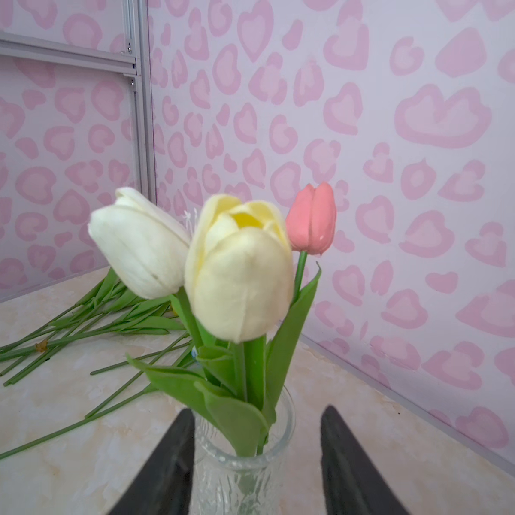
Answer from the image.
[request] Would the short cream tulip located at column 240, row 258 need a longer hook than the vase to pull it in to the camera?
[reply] no
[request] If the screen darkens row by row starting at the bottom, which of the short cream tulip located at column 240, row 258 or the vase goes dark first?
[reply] the vase
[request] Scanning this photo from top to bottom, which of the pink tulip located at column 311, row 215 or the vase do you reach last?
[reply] the vase
